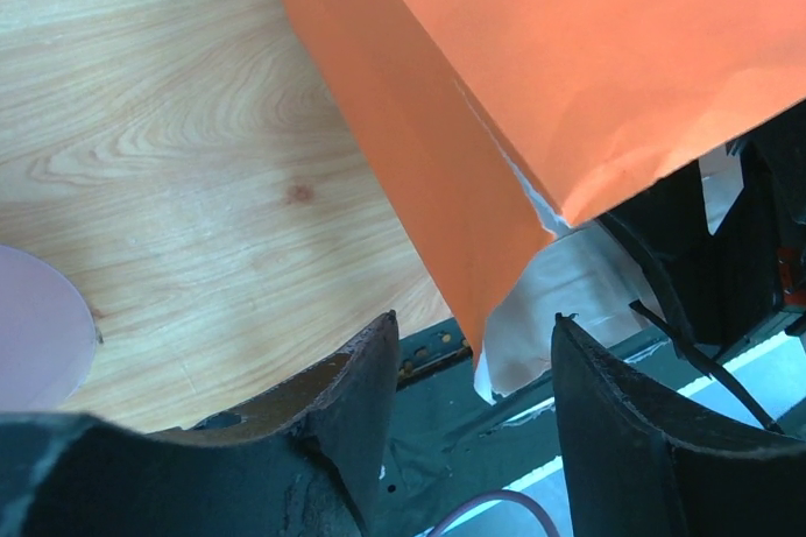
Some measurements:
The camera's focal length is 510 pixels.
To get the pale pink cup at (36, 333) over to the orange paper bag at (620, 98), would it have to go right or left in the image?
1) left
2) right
2)
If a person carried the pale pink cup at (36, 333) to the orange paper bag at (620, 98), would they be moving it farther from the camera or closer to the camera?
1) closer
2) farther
1)
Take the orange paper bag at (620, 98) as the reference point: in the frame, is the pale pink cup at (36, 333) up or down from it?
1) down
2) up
1)
